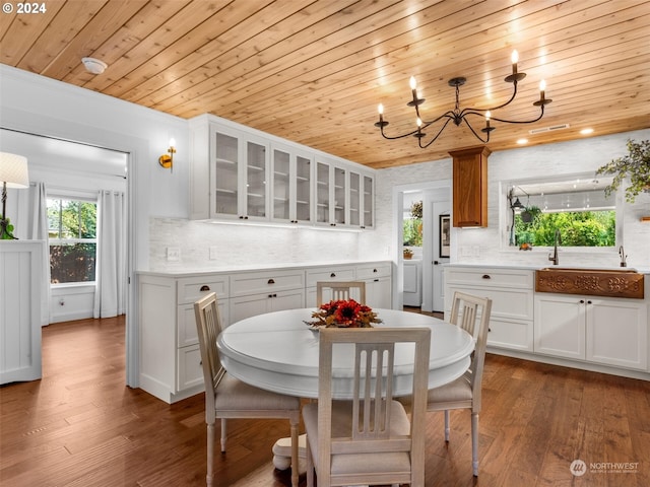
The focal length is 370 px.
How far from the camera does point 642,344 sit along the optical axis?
3264mm

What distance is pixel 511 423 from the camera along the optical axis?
8.19 feet

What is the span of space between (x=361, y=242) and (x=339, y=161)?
4.73ft

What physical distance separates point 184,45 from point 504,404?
334 centimetres

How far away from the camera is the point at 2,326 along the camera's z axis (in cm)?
318

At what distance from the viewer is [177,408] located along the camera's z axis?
8.91 feet

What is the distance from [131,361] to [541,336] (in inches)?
155

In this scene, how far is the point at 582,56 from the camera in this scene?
229 cm

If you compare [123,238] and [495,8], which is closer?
[495,8]

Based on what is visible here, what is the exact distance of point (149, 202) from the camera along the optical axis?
127 inches

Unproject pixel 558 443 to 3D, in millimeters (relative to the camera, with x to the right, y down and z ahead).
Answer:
(1423, 1224, 2232)

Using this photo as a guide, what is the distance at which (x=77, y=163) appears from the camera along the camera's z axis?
552 cm

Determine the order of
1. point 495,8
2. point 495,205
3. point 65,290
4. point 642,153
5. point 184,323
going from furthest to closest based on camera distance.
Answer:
point 65,290
point 495,205
point 642,153
point 184,323
point 495,8

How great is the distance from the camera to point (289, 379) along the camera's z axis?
144 cm

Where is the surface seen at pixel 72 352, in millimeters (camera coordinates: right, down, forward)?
(-2841, 1229, 4117)

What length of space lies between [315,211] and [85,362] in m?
2.93

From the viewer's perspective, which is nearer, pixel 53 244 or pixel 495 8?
pixel 495 8

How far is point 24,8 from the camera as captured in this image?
6.08ft

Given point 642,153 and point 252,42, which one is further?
point 642,153

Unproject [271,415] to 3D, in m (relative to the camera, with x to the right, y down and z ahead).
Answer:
(-0.26, 0.83, 1.77)

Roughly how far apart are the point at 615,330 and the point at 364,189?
335 cm

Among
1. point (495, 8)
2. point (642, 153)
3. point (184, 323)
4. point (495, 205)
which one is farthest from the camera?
point (495, 205)

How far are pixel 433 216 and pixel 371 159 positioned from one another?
1.83 m
